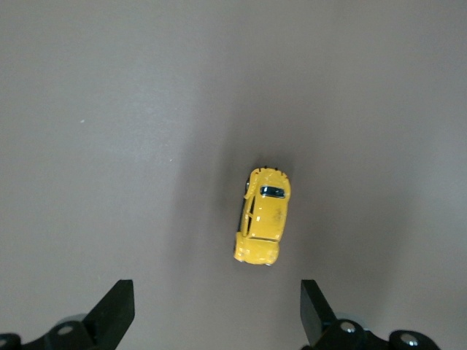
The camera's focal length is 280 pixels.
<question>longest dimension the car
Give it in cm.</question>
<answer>10.3</answer>
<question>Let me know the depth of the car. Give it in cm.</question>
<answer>28.0</answer>
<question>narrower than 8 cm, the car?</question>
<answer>Yep</answer>
